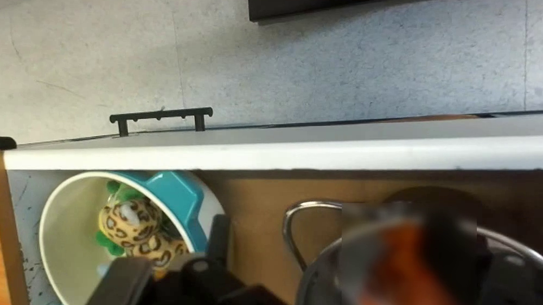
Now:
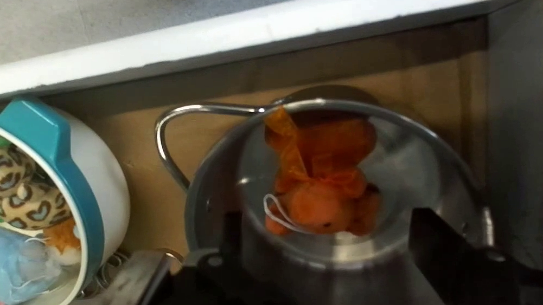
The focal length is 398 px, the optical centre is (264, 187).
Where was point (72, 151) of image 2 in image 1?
[199, 214]
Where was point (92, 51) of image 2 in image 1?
[248, 150]
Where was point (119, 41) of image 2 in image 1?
[273, 146]
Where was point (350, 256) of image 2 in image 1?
out of view
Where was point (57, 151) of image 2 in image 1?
[191, 215]
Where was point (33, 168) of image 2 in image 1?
[161, 221]
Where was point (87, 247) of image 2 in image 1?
hidden
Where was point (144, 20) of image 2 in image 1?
[235, 64]
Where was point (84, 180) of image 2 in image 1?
[205, 239]
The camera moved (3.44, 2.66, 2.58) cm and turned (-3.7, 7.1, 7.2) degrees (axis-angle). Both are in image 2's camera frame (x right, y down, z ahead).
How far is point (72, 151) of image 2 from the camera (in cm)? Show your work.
Match in image 1: (199, 214)
Lens distortion: small
Without the rotation = (199, 214) rotated by (3.7, -7.1, -7.2) degrees = (150, 200)
Shift in x = 150 - 72 = 78 px
Pixels from centre = 150 - 264 = -114 px
Depth = (focal length * move right - pixels from centre * move ahead) / shift = (398 * 3.44 - (-114) * 2.58) / 78 = (1369.12 - (-294.12)) / 78 = 1663.24 / 78 = 21.3 cm
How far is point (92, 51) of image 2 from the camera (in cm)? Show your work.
Match in image 1: (248, 150)
Lens distortion: small
Without the rotation = (248, 150) rotated by (3.7, -7.1, -7.2) degrees = (192, 129)
Shift in x = 192 - 92 = 100 px
Pixels from centre = 192 - 264 = -72 px
Depth = (focal length * move right - pixels from centre * move ahead) / shift = (398 * 3.44 - (-72) * 2.58) / 100 = (1369.12 - (-185.76)) / 100 = 1554.88 / 100 = 15.5 cm
